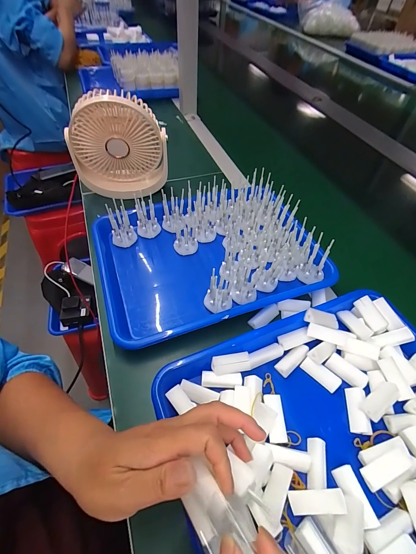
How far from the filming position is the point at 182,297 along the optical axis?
0.384m

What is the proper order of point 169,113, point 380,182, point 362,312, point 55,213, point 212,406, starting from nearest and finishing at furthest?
point 212,406, point 362,312, point 169,113, point 55,213, point 380,182

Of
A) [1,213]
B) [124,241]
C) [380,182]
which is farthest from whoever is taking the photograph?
[1,213]

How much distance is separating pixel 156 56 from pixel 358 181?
98.5 centimetres

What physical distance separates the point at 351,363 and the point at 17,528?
0.368 metres

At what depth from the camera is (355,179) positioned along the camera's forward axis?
123.4cm

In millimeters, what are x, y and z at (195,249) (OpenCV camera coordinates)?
(-20, -45, 435)

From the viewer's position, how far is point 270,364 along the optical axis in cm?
32.9

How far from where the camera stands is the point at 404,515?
23.7cm

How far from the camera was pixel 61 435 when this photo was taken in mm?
222

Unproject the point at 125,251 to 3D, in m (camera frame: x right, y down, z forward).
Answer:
(-0.135, -0.041, 0.433)

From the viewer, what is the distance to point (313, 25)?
1.414m

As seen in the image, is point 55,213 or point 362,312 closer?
point 362,312

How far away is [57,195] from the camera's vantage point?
33.37 inches

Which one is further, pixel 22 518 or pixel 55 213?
pixel 55 213

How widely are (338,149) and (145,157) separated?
1022 millimetres

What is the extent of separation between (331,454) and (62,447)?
0.254 meters

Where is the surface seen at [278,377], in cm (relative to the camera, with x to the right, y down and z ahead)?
(8.5, 12.2, 32.1)

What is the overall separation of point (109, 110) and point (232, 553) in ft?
1.772

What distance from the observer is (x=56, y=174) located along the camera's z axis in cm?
90.5

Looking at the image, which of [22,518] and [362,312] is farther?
[362,312]

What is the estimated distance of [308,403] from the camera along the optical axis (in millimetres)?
305

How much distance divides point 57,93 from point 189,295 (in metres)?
0.979
